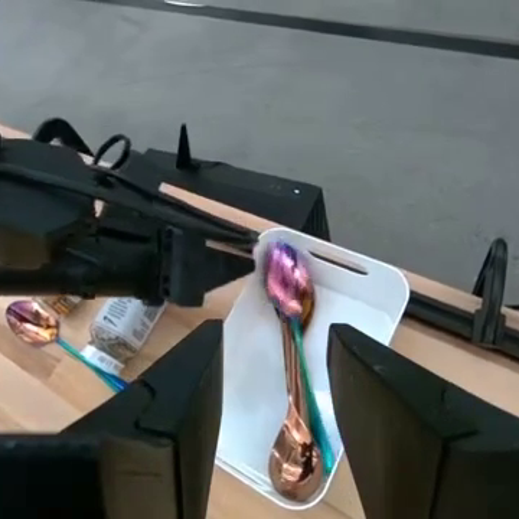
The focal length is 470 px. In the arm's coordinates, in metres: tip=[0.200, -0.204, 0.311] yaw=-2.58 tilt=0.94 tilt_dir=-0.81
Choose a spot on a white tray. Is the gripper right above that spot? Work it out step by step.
White tray: pixel (359, 297)
Spot straight below the gripper: (347, 489)
Offset right in the picture ≈ 0.031 m
Offset up in the picture ≈ 0.161 m
Picture right, in the arm's axes = (cos(yaw), sin(yaw)) = (cos(-2.58), sin(-2.58)) = (-0.846, -0.533)
Picture up, in the arm's axes = (-sin(yaw), cos(yaw)) = (0.533, -0.846)
Move = offset right × picture right + offset up × picture up = 0.031 × (-0.846, -0.533) + 0.161 × (0.533, -0.846) = (0.060, -0.153) m
Target = tip + move = (0.200, -0.204) + (0.060, -0.153) = (0.260, -0.357) m
Length of the move = √(0.060² + (-0.153)²) = 0.164 m
Lined up (within 0.02 m)? 0.164 ≥ 0.02, so no
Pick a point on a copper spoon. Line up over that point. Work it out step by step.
Copper spoon: pixel (296, 463)
Spot straight below the gripper: (347, 489)
Offset right in the picture ≈ -0.034 m
Offset up in the picture ≈ 0.014 m
Picture right, in the arm's axes = (cos(yaw), sin(yaw)) = (cos(-2.58), sin(-2.58)) = (-0.846, -0.533)
Picture up, in the arm's axes = (-sin(yaw), cos(yaw)) = (0.533, -0.846)
Move = offset right × picture right + offset up × picture up = -0.034 × (-0.846, -0.533) + 0.014 × (0.533, -0.846) = (0.036, 0.006) m
Target = tip + move = (0.200, -0.204) + (0.036, 0.006) = (0.236, -0.198) m
Length of the move = √(0.036² + 0.006²) = 0.036 m
Lined up to begin with (within 0.02 m)? 0.036 ≥ 0.02, so no
